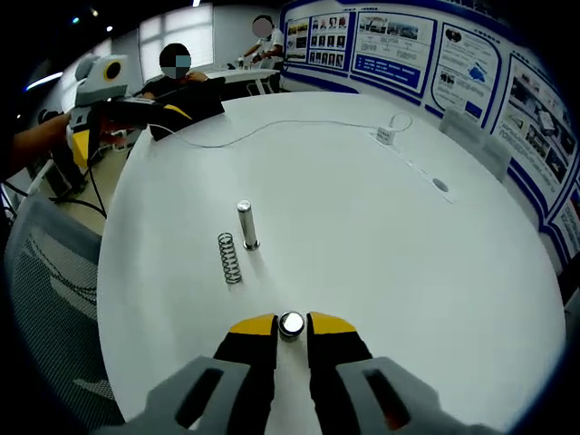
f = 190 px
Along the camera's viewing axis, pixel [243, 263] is 0.181 m out.
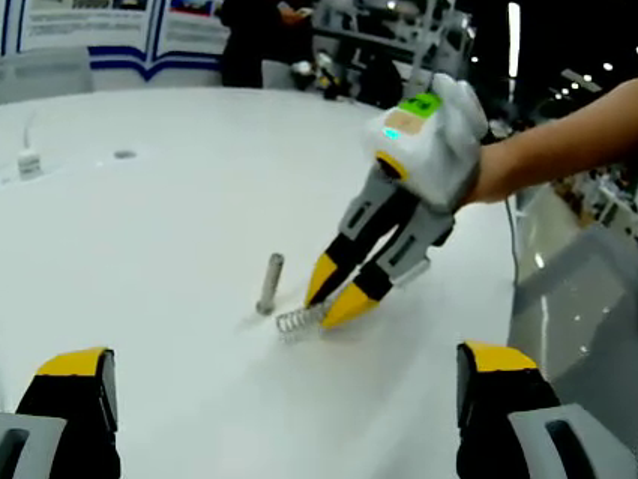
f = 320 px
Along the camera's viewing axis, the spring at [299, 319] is 0.266 m out.
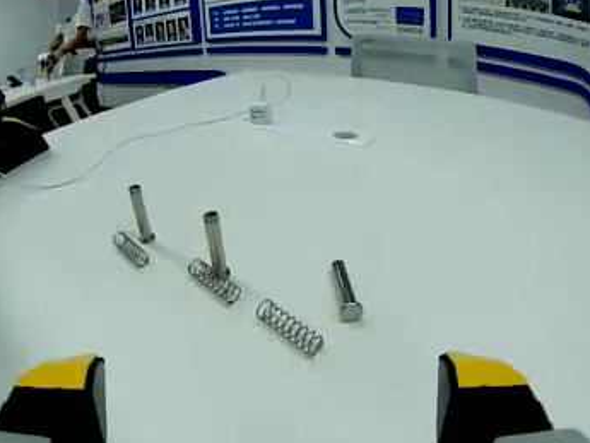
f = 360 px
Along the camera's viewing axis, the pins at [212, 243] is 0.272 m out.
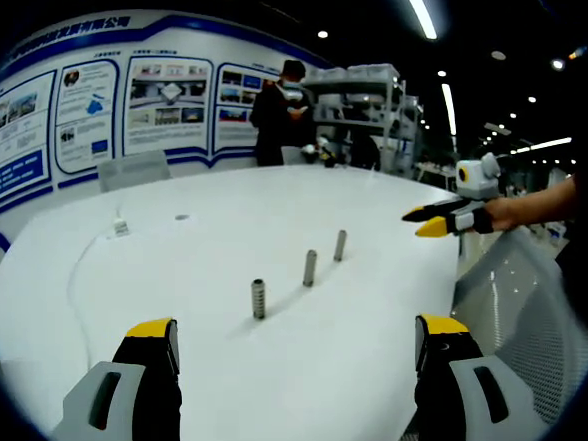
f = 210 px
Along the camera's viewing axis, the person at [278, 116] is 1.487 m out.
